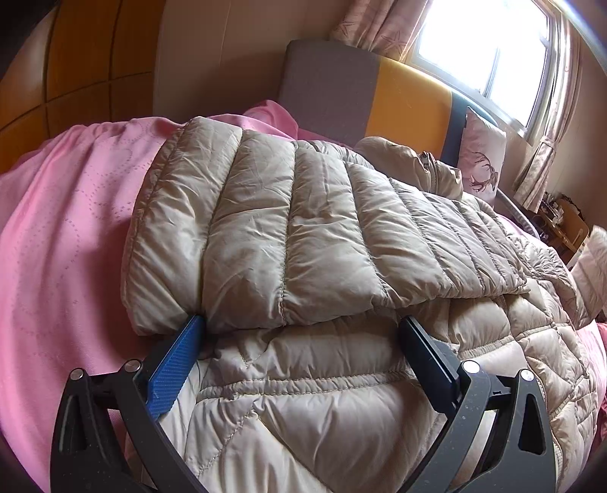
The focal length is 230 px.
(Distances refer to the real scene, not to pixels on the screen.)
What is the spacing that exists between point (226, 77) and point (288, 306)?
1347 millimetres

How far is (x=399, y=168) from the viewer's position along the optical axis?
256mm

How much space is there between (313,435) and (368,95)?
102.6 cm

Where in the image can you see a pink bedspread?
(68, 235)

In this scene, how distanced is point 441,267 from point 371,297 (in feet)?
0.181

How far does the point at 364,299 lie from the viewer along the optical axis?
98 millimetres

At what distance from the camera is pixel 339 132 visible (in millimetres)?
846

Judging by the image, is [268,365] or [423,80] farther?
[423,80]

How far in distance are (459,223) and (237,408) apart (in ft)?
0.697

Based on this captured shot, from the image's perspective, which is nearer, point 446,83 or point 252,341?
point 252,341

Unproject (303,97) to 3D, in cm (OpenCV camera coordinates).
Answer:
(0.3, -61.5, 78.5)

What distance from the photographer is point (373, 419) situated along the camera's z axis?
0.078 metres

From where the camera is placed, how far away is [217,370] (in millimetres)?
90

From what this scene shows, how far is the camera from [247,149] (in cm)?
14.5

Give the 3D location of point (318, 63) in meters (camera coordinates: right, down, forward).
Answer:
(0.065, -0.763, 0.721)

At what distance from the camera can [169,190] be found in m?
0.110

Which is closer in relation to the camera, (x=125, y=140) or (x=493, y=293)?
(x=493, y=293)

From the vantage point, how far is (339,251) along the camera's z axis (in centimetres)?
11.1
